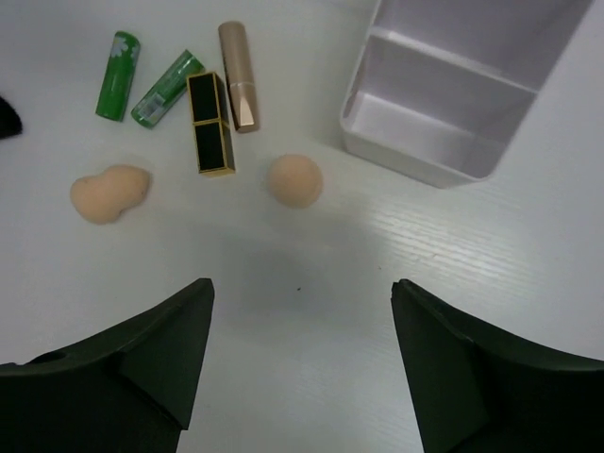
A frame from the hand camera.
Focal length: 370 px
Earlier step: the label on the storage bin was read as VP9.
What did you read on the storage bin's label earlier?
It read VP9.
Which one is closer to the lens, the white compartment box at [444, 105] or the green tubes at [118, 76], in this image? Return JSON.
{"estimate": "white compartment box"}
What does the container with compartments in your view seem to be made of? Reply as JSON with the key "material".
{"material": "plastic"}
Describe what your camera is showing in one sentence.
Two dark gripper fingers reach over a pale surface holding two green tubes, a gold-and-black case, a tan tube, a round beige item, a beige peanut-shaped item and a light divided container.
